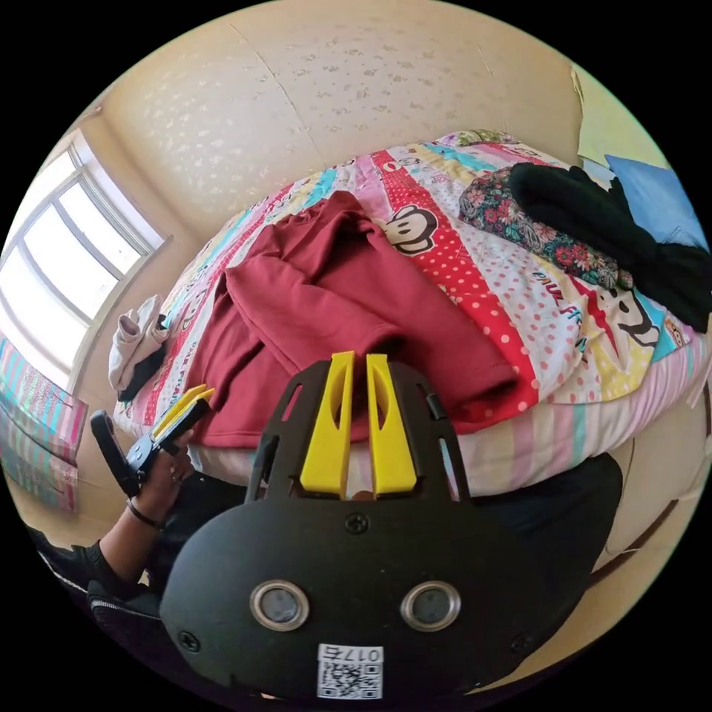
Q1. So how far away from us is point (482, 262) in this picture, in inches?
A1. 9.9 in

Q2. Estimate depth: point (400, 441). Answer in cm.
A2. 7.2 cm

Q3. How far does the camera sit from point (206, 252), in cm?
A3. 103.9 cm

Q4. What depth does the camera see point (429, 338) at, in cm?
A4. 19.3 cm

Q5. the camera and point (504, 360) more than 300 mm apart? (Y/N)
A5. N

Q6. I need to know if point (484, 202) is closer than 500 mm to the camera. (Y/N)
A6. Y

